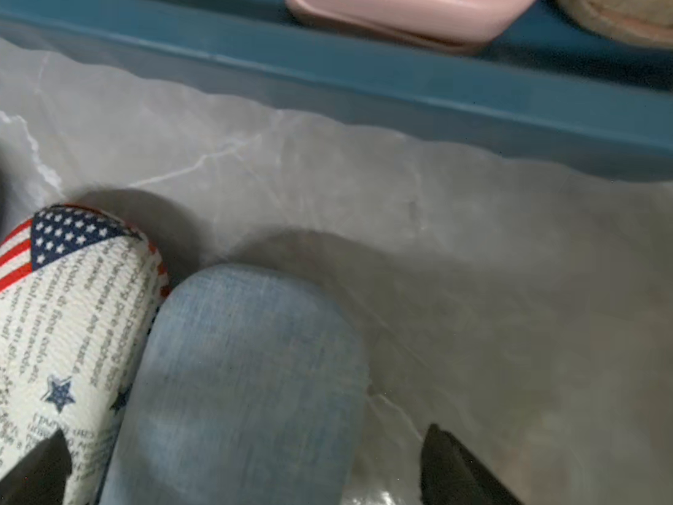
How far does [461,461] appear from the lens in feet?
0.292

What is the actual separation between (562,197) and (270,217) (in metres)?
0.091

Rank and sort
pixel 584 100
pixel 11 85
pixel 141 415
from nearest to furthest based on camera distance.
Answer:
pixel 584 100
pixel 141 415
pixel 11 85

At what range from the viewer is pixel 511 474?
0.147 metres

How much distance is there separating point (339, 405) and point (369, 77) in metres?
0.072

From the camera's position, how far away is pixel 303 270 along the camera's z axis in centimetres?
14.1

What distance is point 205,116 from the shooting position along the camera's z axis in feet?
0.453

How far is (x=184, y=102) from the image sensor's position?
13.7cm

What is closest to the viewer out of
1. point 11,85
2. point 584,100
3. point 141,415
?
point 584,100

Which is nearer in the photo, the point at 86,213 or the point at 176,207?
the point at 86,213

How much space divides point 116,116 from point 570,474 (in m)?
0.182

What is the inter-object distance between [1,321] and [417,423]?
0.424 feet

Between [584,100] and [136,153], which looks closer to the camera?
[584,100]

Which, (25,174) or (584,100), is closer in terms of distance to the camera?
(584,100)

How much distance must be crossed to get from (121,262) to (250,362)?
0.045 m

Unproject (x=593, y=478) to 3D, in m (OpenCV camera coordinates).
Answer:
(0.072, 0.062, 0.149)

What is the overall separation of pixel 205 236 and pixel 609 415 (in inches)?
5.25

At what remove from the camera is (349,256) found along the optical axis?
0.468ft

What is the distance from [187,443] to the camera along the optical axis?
0.100 metres

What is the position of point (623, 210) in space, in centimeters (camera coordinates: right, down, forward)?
(8.4, -1.3, 15.1)

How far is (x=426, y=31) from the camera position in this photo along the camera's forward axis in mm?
122

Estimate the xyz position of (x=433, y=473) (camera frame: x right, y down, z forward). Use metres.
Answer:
(0.018, 0.042, 0.095)

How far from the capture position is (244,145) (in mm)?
139
